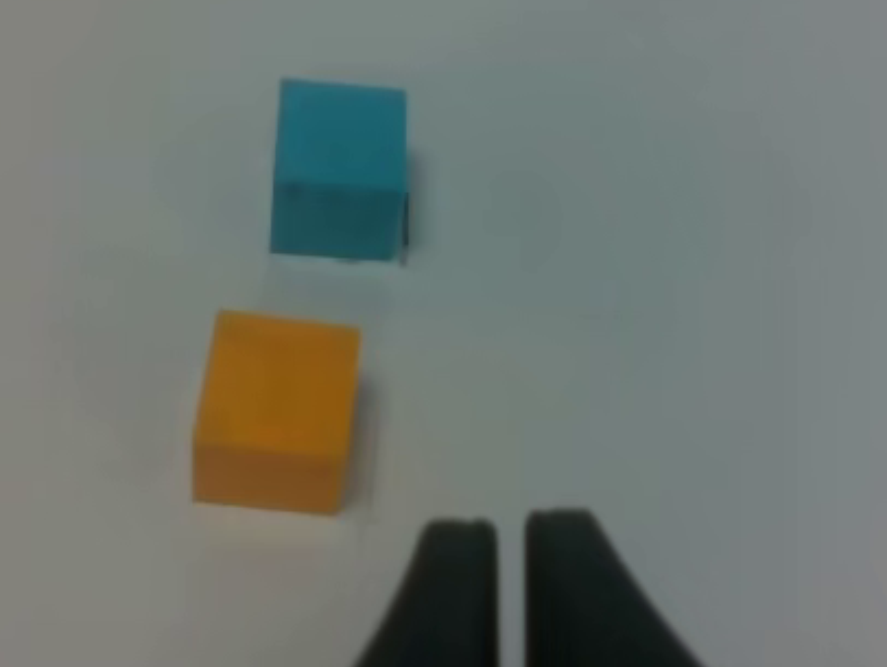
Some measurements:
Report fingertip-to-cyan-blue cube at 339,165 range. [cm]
28.4
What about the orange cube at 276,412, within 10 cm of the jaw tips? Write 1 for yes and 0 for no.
0
